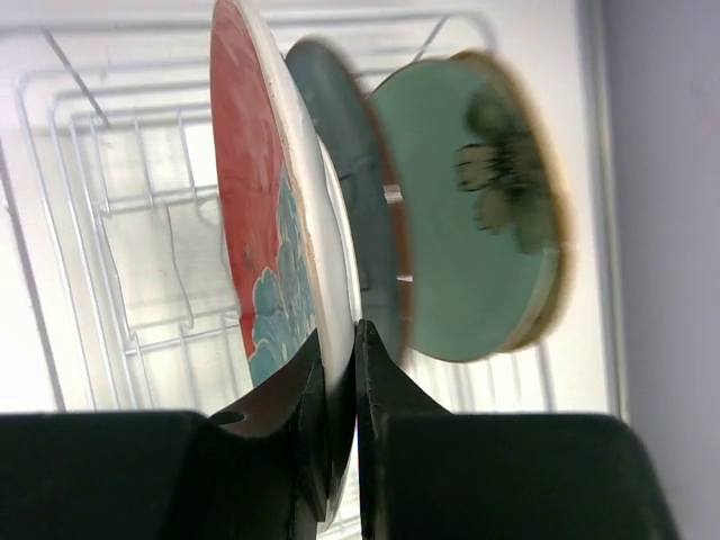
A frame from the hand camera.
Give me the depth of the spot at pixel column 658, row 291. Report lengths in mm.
466
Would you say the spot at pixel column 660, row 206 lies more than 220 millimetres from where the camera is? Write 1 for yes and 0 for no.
1
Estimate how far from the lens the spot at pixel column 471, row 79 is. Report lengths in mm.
247
